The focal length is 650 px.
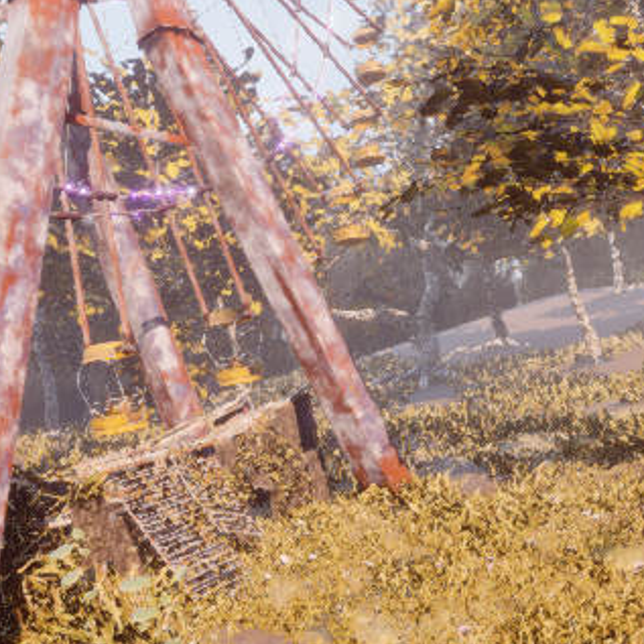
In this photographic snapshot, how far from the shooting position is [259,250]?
65.4ft

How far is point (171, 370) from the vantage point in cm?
2474

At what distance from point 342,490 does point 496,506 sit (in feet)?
23.0

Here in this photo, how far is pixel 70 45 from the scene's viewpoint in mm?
15296

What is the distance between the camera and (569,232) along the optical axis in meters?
18.2

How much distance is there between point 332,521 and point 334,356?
4.88 meters

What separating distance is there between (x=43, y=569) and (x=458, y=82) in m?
14.2

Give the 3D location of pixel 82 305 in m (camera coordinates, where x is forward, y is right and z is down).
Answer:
(19.45, -7.55, -0.52)

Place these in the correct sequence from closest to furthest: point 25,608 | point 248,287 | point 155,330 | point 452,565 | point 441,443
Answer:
1. point 25,608
2. point 452,565
3. point 155,330
4. point 441,443
5. point 248,287

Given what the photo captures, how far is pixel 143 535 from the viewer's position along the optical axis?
53.8 ft

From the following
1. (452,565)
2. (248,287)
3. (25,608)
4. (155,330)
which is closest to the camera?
(25,608)

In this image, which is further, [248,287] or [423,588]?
[248,287]

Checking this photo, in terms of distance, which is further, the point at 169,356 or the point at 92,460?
the point at 169,356

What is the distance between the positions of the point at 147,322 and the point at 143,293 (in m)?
1.10

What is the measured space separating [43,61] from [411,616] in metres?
14.3

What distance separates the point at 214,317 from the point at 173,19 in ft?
32.2

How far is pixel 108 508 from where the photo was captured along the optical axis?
16839mm

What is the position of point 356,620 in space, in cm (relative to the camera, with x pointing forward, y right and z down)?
(1328, 58, 591)

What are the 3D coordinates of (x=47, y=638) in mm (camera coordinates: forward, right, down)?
(12370, -5455, 6247)

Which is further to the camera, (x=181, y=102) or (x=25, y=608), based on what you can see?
(x=181, y=102)

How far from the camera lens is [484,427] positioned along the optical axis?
30.8 metres

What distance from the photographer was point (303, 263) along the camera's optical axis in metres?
20.4

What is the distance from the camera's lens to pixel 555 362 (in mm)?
60376
